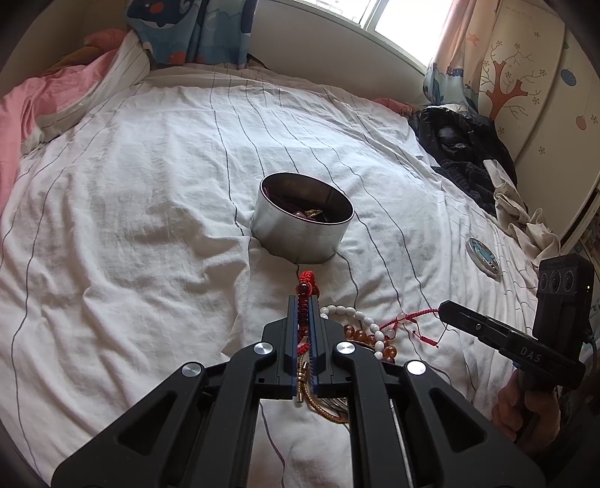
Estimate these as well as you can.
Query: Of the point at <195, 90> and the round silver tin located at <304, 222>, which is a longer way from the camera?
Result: the point at <195, 90>
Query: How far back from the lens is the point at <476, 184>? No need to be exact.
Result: 60cm
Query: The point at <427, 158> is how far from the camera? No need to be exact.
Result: 71cm
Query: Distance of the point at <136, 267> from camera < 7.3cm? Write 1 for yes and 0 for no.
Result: 0
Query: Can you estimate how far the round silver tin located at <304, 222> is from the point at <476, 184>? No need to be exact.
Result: 75cm
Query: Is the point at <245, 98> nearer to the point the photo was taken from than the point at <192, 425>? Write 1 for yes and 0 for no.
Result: 0
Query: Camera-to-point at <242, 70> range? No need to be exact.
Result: 68cm
